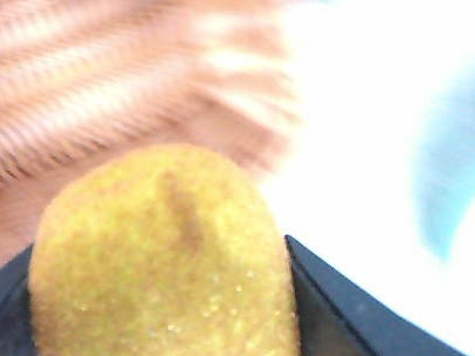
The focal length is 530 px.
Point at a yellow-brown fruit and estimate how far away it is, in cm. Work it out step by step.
Location: (165, 277)
Opposite edges: (28, 274), (290, 274)
Size in pixels = 290 - 28 = 262 px
True size ≈ 4.9 cm
Distance = focal length · true size / size in pixels = 530 · 4.9 / 262 = 9.9 cm
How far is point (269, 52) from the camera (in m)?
0.201
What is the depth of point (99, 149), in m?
0.264
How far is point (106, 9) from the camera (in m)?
0.246
